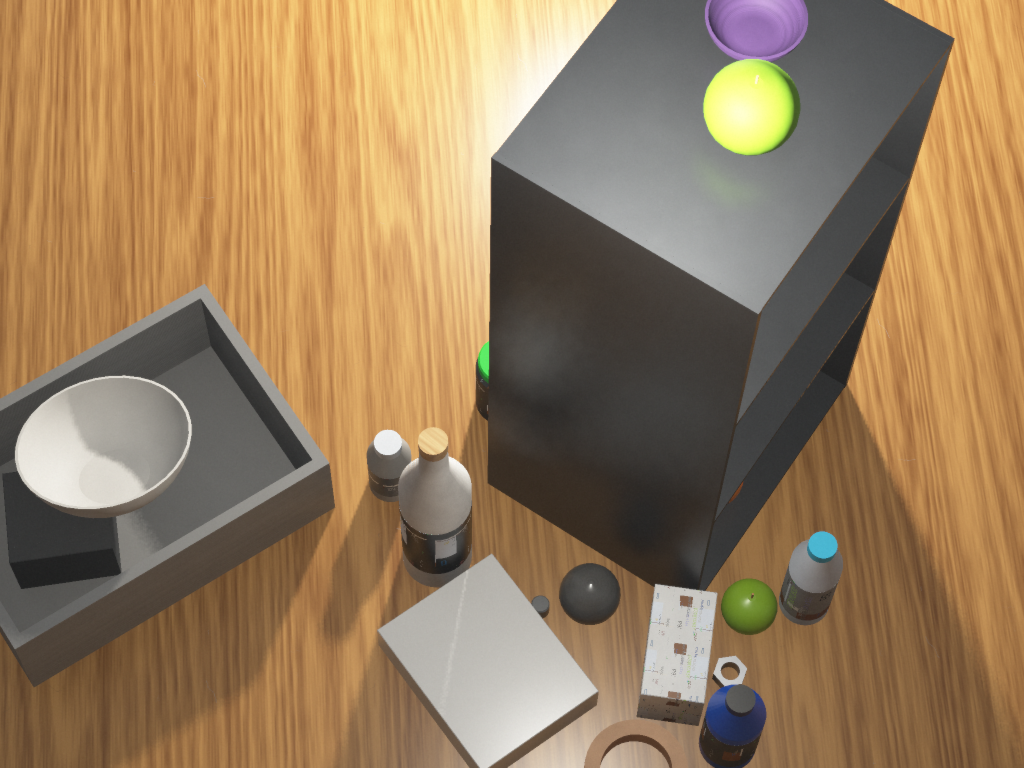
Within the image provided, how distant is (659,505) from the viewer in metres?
2.486

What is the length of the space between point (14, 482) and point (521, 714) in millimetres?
601

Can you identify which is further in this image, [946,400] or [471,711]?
[946,400]

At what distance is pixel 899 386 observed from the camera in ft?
9.146

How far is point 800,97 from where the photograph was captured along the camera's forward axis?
213.4 cm

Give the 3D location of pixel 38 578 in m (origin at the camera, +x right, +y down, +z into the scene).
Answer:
(-0.512, 0.210, 2.643)

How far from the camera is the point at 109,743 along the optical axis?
8.498 ft

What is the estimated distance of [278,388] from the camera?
2.776 meters

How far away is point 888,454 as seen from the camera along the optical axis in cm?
275.0

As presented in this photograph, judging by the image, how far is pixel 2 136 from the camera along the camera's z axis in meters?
2.918

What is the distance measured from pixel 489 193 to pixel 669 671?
2.147ft

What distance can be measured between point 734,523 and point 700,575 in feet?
0.483

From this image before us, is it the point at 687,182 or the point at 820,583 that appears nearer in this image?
the point at 687,182

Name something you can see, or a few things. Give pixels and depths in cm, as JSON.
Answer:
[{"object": "box", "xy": [677, 655], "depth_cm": 256.1}]

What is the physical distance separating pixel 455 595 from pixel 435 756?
0.172m

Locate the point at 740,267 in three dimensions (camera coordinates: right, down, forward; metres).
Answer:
(0.192, -0.098, 2.059)

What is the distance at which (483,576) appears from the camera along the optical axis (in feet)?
8.623
